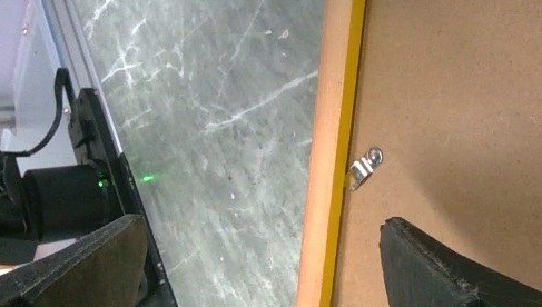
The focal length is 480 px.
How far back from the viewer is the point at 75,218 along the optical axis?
0.388 m

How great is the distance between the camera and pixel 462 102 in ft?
0.532

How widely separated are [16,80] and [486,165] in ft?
2.192

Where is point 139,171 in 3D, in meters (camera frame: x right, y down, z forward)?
(-0.105, 0.015, 0.391)

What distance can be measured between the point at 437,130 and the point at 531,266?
0.176ft

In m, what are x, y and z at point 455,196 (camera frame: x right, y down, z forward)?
(0.065, 0.015, 0.167)

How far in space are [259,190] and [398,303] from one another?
0.500ft

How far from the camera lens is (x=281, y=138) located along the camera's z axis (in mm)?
253

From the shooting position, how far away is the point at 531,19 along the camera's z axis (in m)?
0.143

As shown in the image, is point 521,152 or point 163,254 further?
point 163,254

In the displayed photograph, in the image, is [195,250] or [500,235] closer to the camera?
[500,235]

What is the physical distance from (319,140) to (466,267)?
113 mm

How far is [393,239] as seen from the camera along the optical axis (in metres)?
0.129

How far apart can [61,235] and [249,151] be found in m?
0.202

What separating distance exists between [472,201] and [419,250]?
0.066 metres

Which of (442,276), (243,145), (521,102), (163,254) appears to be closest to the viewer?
(442,276)

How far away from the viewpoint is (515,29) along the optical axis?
0.147m

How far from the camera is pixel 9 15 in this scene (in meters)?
0.585

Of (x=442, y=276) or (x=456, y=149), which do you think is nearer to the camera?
(x=442, y=276)

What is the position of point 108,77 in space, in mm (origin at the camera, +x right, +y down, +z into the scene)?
(-142, -66, 426)

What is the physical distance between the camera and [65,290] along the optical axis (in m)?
0.095

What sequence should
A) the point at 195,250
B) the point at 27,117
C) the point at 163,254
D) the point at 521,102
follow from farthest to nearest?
the point at 27,117, the point at 163,254, the point at 195,250, the point at 521,102

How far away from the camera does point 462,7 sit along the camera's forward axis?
16.0 centimetres
